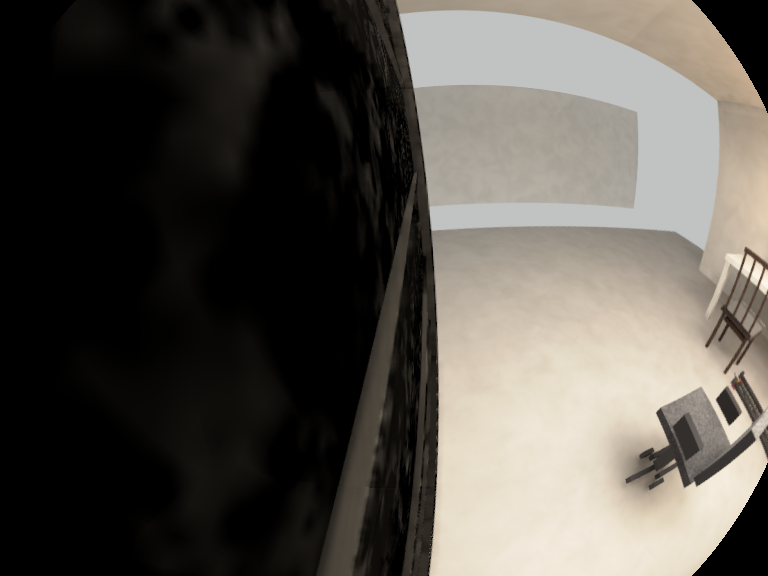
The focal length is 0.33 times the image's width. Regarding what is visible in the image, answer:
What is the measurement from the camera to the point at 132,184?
0.98 inches

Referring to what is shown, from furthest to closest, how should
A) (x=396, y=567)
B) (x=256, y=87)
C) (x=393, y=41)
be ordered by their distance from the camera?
(x=393, y=41), (x=396, y=567), (x=256, y=87)

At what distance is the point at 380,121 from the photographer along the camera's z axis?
0.270 metres

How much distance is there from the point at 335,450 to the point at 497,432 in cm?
145.4

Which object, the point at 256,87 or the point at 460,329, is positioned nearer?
the point at 256,87

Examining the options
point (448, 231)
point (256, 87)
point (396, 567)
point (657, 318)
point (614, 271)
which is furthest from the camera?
point (448, 231)

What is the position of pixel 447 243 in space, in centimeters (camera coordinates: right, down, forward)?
(89.9, -63.0, 348.8)

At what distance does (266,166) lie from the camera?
0.212 ft

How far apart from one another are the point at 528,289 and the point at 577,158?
4.706 metres

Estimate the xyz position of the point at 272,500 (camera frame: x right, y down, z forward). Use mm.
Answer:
(-32, 61, 50)

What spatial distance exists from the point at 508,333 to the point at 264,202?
206.0 centimetres

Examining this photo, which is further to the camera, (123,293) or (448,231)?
(448,231)

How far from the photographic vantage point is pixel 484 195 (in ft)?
16.792

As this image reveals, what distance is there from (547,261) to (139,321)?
3338 millimetres

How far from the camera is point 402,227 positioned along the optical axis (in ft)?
1.301

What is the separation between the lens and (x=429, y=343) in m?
1.369

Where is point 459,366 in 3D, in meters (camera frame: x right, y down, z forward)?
(0.521, 0.542, 1.646)

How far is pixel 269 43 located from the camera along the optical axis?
0.053m

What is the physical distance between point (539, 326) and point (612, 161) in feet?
19.512

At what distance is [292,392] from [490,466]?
1.411 meters

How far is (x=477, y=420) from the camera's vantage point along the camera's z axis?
126.5 cm

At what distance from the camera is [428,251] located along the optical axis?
1315mm
